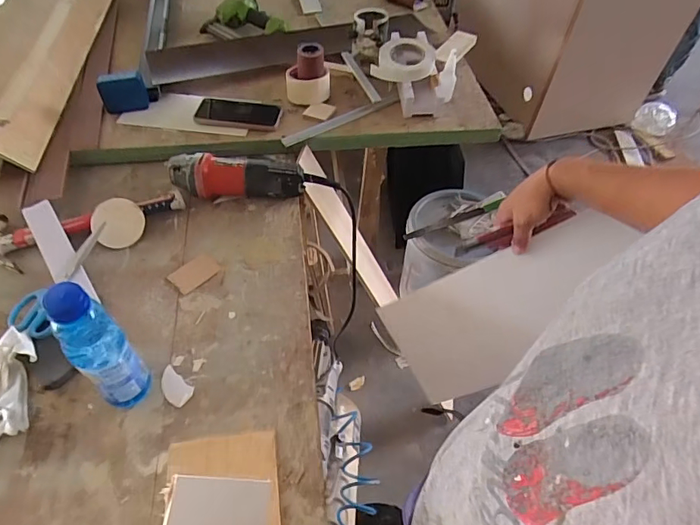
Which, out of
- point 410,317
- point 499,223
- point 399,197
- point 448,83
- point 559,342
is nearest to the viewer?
point 559,342

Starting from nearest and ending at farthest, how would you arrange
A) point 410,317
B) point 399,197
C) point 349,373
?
point 410,317, point 349,373, point 399,197

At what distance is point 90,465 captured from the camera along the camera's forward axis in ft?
1.73

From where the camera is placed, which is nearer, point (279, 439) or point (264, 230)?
point (279, 439)

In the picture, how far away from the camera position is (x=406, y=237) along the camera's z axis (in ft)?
4.65

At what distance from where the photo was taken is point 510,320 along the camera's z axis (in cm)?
73.7

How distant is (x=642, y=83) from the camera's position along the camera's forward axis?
2.44 meters

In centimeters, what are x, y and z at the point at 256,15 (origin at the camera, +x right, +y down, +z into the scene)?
(-24.2, -62.7, 116.5)

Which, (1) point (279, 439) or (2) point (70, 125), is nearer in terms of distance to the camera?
(1) point (279, 439)

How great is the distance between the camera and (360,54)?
1.04 m

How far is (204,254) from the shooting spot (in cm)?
74.1

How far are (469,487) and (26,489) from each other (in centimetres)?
50.8

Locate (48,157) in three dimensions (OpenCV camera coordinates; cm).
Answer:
(-57.0, -19.9, 81.4)

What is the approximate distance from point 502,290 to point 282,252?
34.6 centimetres

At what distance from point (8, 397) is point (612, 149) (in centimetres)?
269.0

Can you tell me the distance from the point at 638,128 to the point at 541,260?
223.8 cm

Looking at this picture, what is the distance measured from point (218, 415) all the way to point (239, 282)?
21.5 cm

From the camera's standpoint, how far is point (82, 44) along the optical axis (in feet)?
3.34

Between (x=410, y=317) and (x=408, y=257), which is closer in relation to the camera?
(x=410, y=317)

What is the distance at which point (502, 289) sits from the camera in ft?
2.38

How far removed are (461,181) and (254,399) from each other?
1485 millimetres

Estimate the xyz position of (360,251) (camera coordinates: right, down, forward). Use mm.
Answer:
(19, -25, 1036)

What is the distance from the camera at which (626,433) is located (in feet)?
0.71
